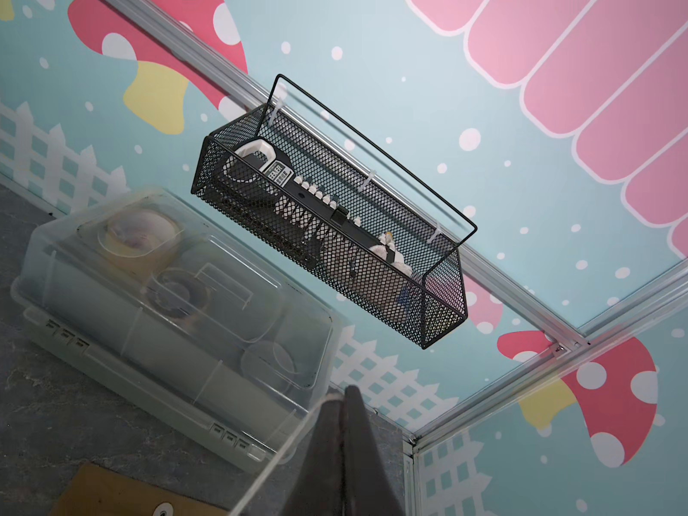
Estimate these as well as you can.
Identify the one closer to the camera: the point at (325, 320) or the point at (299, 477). the point at (299, 477)
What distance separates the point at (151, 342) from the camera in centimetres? 36 cm
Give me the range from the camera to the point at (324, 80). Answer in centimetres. 43 cm
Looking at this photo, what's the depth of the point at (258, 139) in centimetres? 41 cm
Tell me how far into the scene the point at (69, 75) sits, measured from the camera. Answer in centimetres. 47 cm
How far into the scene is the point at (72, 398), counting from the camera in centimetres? 41 cm
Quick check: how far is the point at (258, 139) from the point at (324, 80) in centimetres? 13 cm
